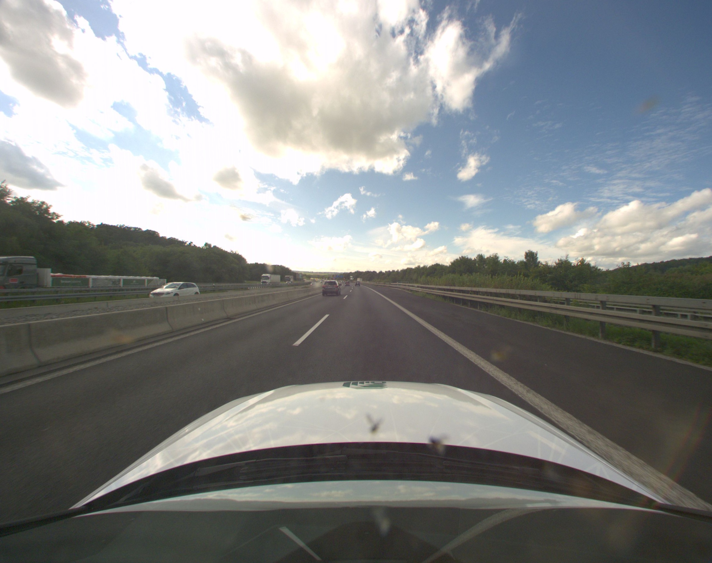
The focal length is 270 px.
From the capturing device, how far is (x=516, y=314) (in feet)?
38.0

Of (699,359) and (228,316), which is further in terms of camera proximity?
(228,316)

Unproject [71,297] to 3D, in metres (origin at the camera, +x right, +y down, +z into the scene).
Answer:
(-21.48, 1.31, 19.74)

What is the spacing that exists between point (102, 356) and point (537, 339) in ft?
33.0

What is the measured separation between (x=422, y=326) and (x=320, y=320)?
4.01 meters

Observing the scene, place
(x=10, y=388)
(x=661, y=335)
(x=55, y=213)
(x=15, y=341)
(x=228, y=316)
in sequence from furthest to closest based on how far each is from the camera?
(x=55, y=213)
(x=228, y=316)
(x=661, y=335)
(x=15, y=341)
(x=10, y=388)

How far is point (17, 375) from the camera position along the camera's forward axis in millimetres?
4673

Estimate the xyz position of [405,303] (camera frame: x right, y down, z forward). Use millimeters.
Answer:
(3006, 1582, 17937)

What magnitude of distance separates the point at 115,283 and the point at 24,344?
101ft

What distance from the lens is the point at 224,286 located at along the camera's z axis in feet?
150

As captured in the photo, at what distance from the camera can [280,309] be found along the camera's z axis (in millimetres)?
15171

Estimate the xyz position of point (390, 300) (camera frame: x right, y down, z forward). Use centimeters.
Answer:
(231, 159, 2101)

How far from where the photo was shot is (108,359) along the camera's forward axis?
5516mm

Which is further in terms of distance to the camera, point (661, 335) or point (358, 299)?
point (358, 299)

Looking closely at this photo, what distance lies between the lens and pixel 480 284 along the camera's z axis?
15.7 meters

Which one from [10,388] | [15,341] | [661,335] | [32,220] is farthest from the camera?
[32,220]

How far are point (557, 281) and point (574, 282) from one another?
209 cm

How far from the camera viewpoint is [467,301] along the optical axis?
17350 millimetres

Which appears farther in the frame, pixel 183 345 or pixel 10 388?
pixel 183 345

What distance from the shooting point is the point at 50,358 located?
17.4 feet

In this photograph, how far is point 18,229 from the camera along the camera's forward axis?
31835 millimetres

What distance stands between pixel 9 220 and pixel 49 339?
140 feet

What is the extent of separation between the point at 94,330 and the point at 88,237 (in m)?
48.8
